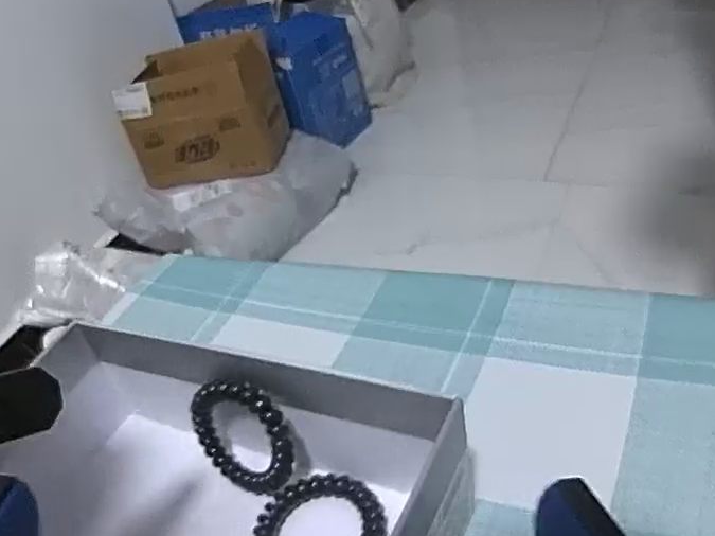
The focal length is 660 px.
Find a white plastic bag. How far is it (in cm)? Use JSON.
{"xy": [256, 216], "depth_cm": 110.7}
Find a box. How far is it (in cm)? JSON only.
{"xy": [203, 110], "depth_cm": 110.5}
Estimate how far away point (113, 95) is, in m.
1.126
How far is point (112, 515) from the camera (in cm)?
27.2
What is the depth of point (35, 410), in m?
0.169
